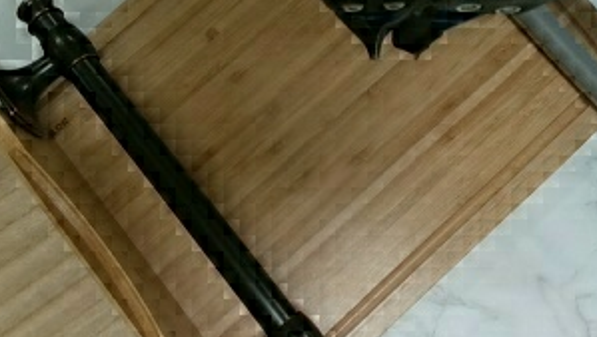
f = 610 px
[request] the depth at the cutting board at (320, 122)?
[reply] Its depth is about 0.431 m.
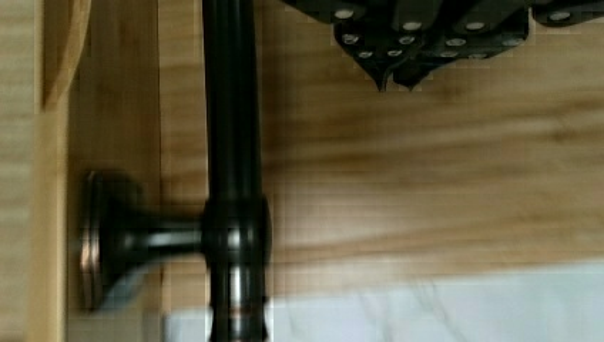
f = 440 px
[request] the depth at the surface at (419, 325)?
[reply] Its depth is about 0.235 m.
